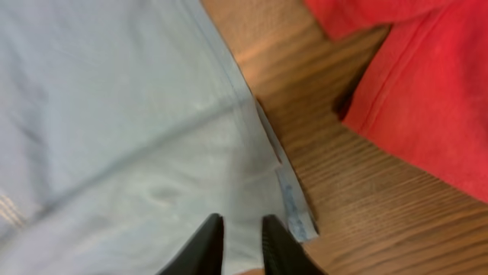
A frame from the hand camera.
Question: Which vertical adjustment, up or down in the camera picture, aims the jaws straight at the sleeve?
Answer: It's up.

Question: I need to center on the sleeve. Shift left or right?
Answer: Going by the photo, right.

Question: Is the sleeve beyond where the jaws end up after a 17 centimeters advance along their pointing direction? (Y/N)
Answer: N.

